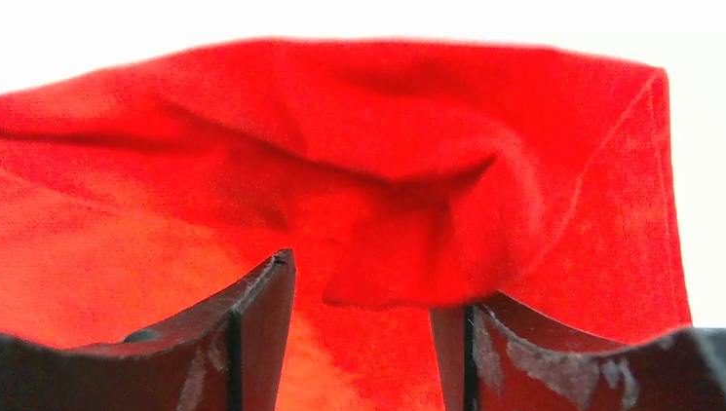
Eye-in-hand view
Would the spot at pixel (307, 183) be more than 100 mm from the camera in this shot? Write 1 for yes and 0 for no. 1
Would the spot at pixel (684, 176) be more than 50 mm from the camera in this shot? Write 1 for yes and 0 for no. 1
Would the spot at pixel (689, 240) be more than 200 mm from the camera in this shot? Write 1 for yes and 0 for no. 0
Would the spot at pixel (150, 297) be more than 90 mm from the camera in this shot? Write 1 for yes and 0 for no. 1
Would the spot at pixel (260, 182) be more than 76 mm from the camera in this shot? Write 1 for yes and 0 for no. 1
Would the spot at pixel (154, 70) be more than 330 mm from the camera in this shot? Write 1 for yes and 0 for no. 0
